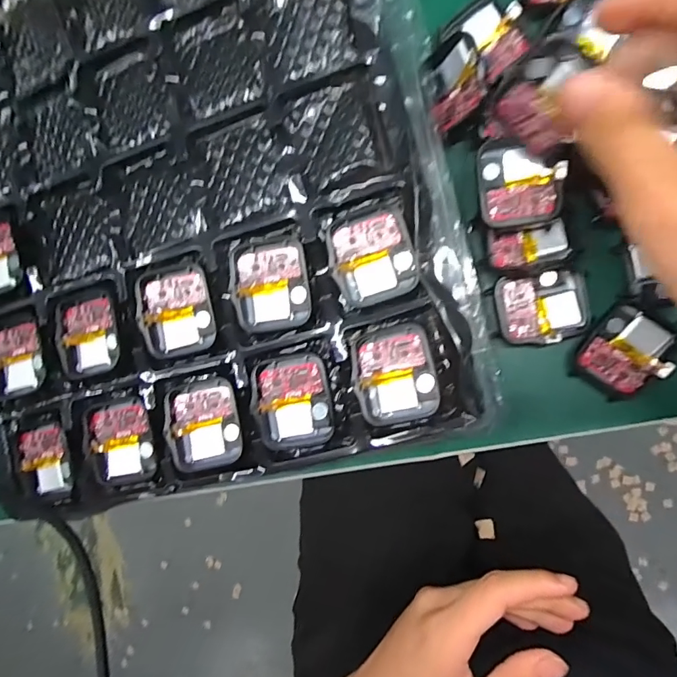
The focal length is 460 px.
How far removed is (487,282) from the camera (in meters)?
0.24

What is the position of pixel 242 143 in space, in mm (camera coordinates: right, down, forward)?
(-46, -93, 223)

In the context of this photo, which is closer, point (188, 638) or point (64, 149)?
point (64, 149)

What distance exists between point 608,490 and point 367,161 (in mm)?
890

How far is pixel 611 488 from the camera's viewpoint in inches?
33.82

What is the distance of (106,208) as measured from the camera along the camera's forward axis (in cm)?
23.8

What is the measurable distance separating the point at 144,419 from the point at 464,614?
20.2 cm

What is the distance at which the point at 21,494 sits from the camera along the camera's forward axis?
25.0 cm

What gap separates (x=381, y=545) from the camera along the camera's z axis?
0.40 m

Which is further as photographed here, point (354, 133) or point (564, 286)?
point (564, 286)

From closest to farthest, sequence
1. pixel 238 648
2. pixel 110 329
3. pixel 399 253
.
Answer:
pixel 399 253
pixel 110 329
pixel 238 648

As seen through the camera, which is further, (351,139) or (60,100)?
(60,100)

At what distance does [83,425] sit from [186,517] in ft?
2.82

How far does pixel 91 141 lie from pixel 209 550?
3.124 ft

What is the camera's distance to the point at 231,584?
992 mm

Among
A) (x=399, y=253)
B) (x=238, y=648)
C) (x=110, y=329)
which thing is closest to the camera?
(x=399, y=253)

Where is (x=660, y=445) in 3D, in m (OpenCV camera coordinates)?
(0.581, 0.193, 0.839)

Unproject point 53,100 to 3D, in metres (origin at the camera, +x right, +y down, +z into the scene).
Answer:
(-0.151, -0.126, 0.246)

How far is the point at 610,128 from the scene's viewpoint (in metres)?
0.16

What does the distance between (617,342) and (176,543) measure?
40.17 inches

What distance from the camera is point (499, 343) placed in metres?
0.24

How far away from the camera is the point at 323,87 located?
0.21m

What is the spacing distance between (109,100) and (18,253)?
0.304ft
